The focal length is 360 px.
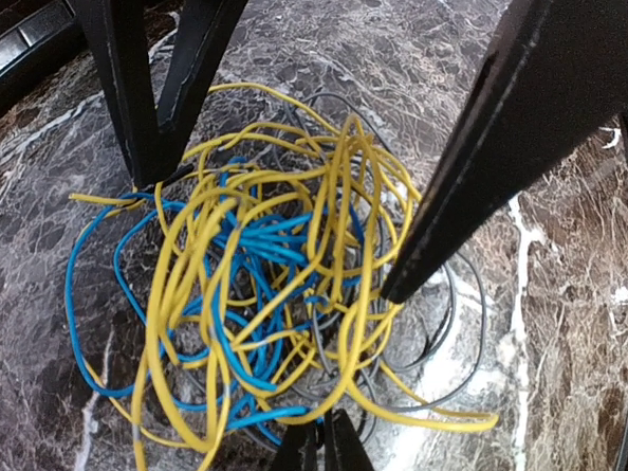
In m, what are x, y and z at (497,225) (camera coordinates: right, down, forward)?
(0.089, -0.005, 0.162)

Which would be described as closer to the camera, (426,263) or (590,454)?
(426,263)

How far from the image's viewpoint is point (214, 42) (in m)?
0.09

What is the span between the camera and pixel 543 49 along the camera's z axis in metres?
0.03

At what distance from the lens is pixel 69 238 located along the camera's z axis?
0.424ft

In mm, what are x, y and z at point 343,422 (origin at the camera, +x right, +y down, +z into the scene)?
(7, 47, 82)

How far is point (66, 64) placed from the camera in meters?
0.17

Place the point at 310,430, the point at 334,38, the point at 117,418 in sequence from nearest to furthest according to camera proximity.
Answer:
the point at 310,430 → the point at 117,418 → the point at 334,38

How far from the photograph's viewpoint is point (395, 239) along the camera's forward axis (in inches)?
5.53

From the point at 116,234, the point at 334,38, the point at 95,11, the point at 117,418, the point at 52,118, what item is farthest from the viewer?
the point at 334,38

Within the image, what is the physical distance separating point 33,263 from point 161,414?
84 mm

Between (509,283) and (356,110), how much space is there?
0.372 feet

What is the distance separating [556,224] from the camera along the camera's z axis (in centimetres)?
16.9

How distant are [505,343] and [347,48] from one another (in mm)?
186

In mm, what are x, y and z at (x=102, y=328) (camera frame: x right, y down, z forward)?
(-79, 35, 117)

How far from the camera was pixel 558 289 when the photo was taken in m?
0.15

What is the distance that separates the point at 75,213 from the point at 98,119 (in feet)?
0.18

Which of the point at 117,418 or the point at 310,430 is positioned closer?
the point at 310,430

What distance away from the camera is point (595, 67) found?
0.03 meters

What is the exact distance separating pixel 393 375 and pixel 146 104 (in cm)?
11.6

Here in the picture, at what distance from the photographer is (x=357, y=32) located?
8.41 inches

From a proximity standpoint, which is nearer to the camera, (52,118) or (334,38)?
(52,118)
